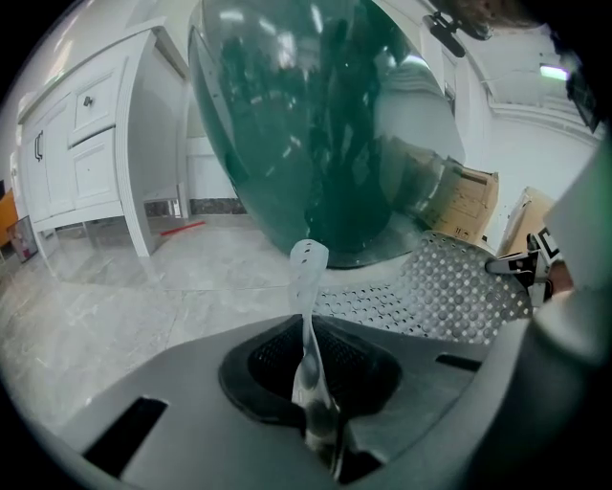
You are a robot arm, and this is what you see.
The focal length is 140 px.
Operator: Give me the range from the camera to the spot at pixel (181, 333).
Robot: 0.197 meters.
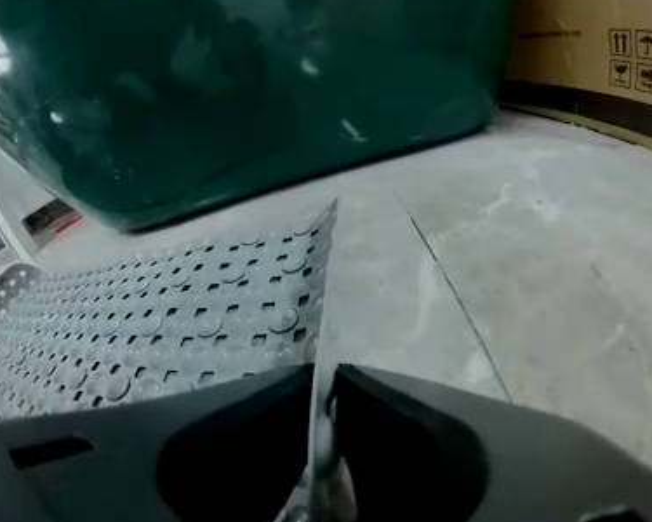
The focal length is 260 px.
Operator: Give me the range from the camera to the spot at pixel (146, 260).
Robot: 0.279 meters.
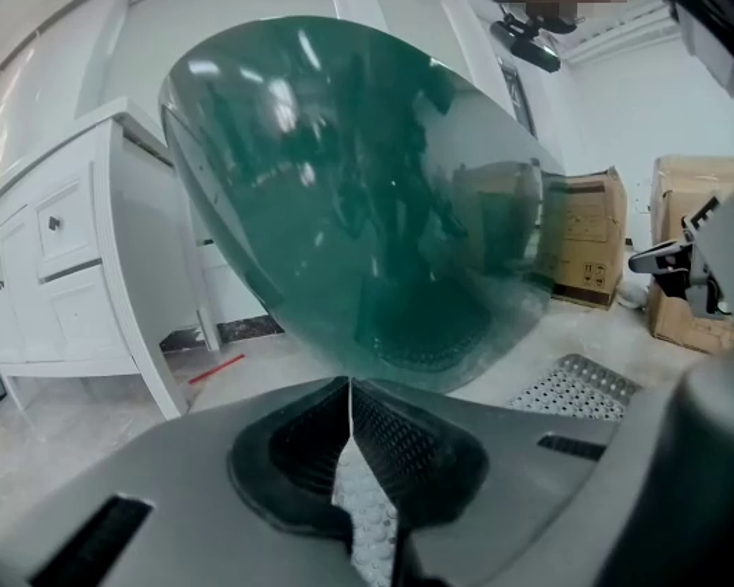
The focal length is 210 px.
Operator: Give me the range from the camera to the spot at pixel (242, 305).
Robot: 0.818 meters.
